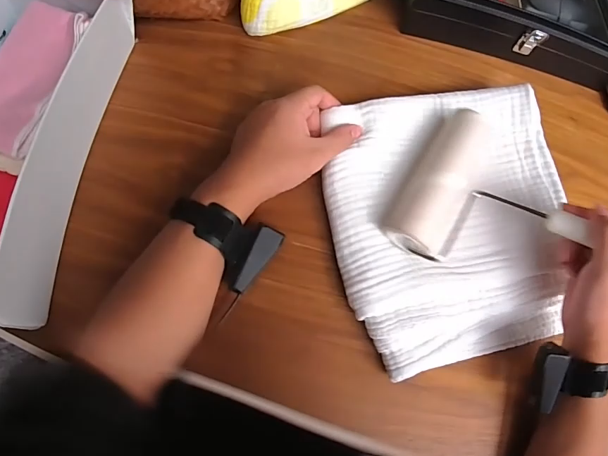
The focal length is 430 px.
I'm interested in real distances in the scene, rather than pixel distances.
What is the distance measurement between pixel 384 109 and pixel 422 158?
0.067 metres

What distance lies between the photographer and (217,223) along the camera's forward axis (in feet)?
1.247

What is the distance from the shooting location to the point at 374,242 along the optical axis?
413 mm

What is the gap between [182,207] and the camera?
39.2cm

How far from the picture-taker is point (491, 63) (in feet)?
1.721

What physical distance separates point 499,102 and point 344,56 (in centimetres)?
19.7

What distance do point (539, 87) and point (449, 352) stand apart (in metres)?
0.388

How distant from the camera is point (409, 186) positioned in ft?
1.385

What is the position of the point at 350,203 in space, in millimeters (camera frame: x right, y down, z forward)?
(45, -24, 423)

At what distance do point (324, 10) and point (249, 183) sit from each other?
0.273m

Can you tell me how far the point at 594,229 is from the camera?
1.052 ft

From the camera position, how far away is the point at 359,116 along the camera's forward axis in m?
0.441

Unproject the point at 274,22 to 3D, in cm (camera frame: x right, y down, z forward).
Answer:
(-4.2, -25.4, 49.2)

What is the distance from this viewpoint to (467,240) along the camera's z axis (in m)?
0.406

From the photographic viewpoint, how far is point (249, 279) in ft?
1.340

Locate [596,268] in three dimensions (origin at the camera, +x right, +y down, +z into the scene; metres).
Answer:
(0.255, 0.034, 0.315)
